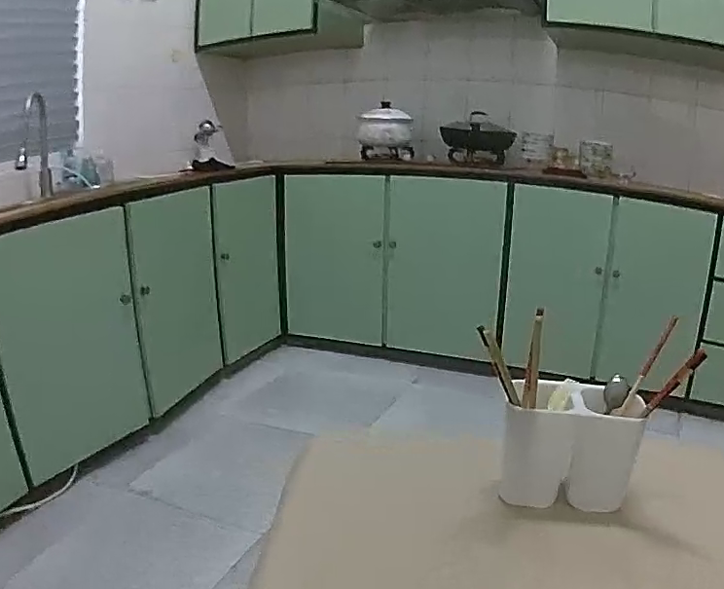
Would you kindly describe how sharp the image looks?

The image is somewhat soft and grainy, with fine details in the background looking blurry.

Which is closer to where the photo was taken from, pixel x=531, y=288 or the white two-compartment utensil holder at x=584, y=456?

white two-compartment utensil holder at x=584, y=456

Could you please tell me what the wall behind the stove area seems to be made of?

It seems to be covered in pale ceramic tiles.

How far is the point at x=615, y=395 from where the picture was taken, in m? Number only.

0.61

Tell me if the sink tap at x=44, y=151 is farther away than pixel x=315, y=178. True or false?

false

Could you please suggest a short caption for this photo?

A kitchen with green cabinets, seen from across a beige table holding a white utensil holder.

